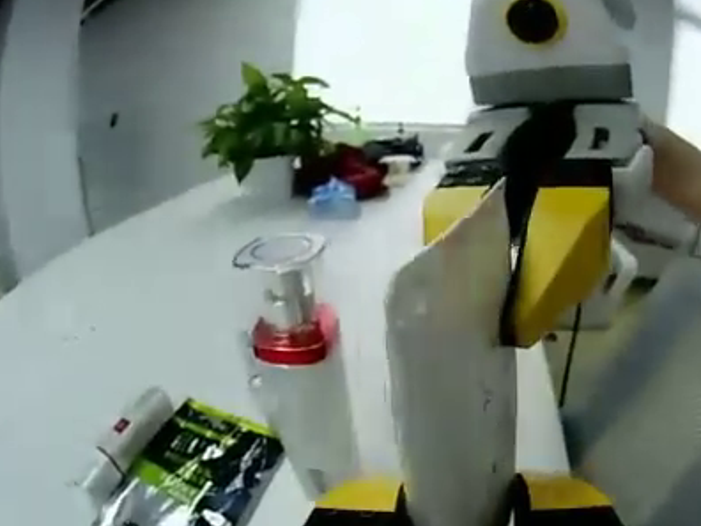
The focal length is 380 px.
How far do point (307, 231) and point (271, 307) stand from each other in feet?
1.91

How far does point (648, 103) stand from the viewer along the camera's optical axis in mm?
1577

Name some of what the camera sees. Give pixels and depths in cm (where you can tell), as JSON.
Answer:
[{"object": "white table", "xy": [62, 358]}, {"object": "small white tube", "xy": [126, 440]}, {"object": "green-and-black sachet", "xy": [197, 491], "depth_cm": 21.7}, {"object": "pump bottle", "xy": [300, 383], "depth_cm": 16.4}, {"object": "flattened white tube", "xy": [450, 392], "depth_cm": 7.0}]

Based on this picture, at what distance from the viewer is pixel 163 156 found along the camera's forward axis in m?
2.45

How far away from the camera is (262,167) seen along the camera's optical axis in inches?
35.36

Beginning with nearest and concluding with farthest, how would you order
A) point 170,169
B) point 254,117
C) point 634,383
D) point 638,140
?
point 638,140 < point 634,383 < point 254,117 < point 170,169

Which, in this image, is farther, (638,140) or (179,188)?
(179,188)

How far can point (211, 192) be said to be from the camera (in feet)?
4.18

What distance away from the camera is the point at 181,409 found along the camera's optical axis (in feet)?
0.97

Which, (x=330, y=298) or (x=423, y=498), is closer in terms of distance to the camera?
(x=423, y=498)

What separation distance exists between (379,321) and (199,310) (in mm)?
242

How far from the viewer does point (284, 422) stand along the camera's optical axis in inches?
7.01

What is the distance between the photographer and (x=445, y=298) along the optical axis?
6.7 centimetres

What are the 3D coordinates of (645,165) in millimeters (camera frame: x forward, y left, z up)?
(96, -96, 38)

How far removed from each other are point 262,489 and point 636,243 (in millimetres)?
2274

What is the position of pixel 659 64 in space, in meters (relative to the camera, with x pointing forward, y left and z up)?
(1.449, -1.686, 1.307)

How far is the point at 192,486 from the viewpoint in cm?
22.1

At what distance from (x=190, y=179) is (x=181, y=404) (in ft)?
8.21
